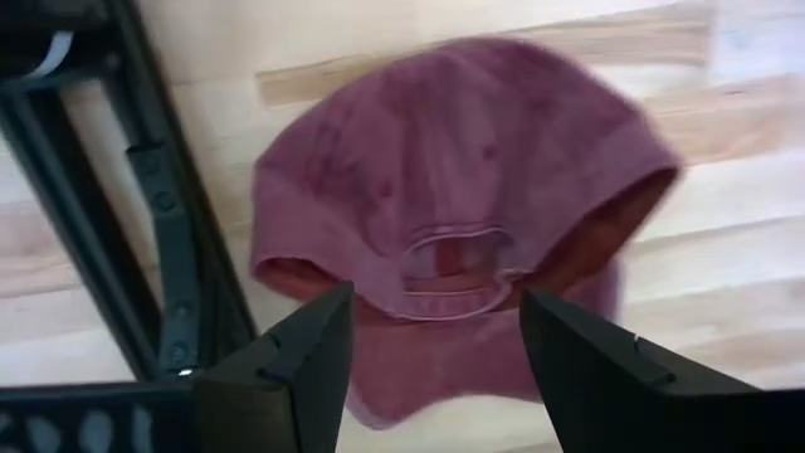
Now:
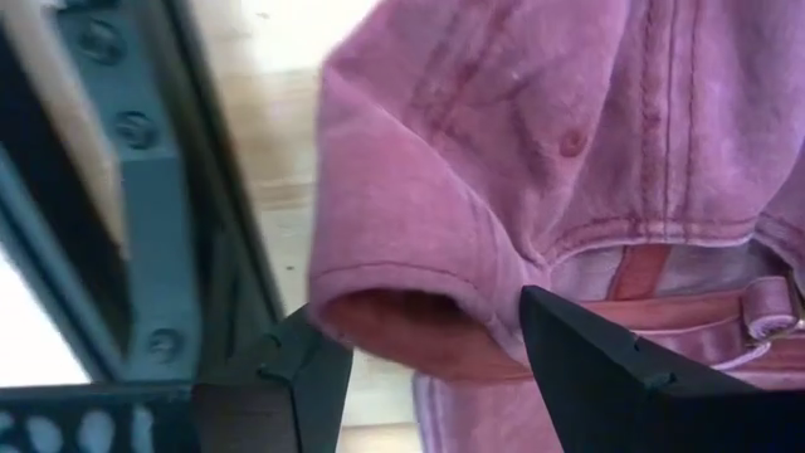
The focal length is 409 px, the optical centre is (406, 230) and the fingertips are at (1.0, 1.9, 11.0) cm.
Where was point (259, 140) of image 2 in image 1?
[223, 201]
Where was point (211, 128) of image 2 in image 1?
[201, 200]
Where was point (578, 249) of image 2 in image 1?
[411, 247]
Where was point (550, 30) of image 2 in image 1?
[363, 140]
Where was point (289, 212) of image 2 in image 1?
[242, 239]
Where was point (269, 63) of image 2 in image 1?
[228, 161]
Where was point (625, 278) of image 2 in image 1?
[441, 262]
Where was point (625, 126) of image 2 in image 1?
[413, 180]
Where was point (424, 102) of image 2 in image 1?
[311, 176]
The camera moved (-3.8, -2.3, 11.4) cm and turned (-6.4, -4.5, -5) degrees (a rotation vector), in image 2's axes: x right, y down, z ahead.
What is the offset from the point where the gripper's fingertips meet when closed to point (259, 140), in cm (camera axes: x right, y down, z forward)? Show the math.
Match in image 1: (223, 201)
Lens distortion: small
Corrected for the turn = (223, 201) rotated by (6.4, 4.5, 5) degrees = (263, 142)
Parallax in x = 263 - 259 = 4 px, too small to triangulate
Depth ~ 15.9 cm
Right of the camera = (x - centre x) * depth / focal length = (259 - 406) * 15.9 / 409 = -5.7 cm
Down from the camera = (y - centre y) * depth / focal length = (140 - 230) * 15.9 / 409 = -3.5 cm
From the fingertips = (right, down, depth) - fingertips = (-5.7, -3.5, 15.9) - (1.0, 1.9, 11.0) = (-6.7, -5.4, 4.9) cm
Between the fingers? no
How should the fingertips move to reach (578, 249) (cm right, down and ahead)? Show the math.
Match in image 1: (411, 247)
Lens distortion: small
Corrected for the turn = (411, 247) rotated by (6.4, 4.5, 5) degrees = (444, 203)
Parallax in x = 444 - 578 = -134 px
Pixels from centre = 444 - 406 = 38 px
Depth = (focal length * move right - pixels from centre * move ahead) / parallax = (409 * (-3.8) - 38 * 11.4) / (-134) = (-1554.2 - 433.2) / (-134) = -1987.4 / (-134) = 14.8 cm
Right of the camera = (x - centre x) * depth / focal length = (578 - 406) * 14.8 / 409 = 6.2 cm
Down from the camera = (y - centre y) * depth / focal length = (249 - 230) * 14.8 / 409 = 0.7 cm
From the fingertips = (right, down, depth) - fingertips = (6.2, 0.7, 14.8) - (1.0, 1.9, 11.0) = (5.2, -1.2, 3.8) cm
Between the fingers? no
